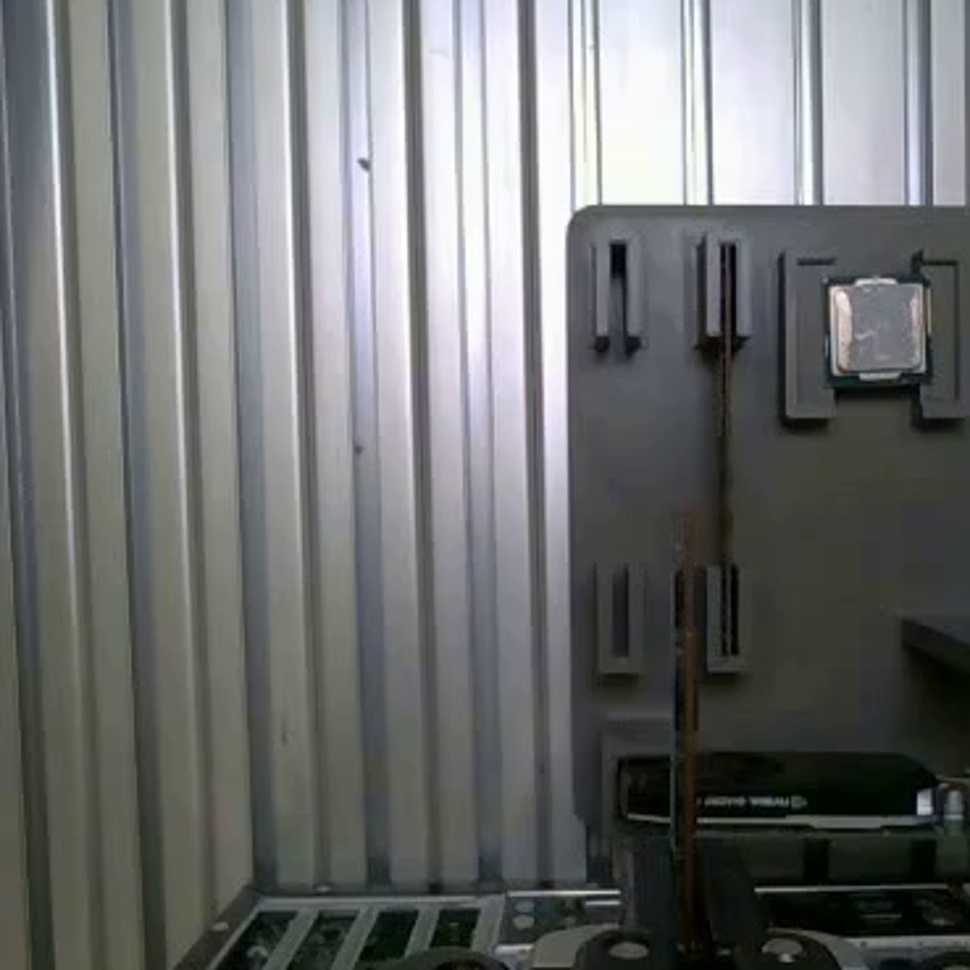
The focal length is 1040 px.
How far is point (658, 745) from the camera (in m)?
0.335
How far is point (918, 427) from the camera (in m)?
0.360
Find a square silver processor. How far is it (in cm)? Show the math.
Pixel: (879, 316)
Edge pixels: (877, 277), (877, 382)
Span in pixels = 382 - 277 = 105 px
True span ≈ 3.5 cm
Depth = focal length * true span / span in pixels = 1040 * 3.5 / 105 = 34.7 cm
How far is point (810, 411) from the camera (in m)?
0.348
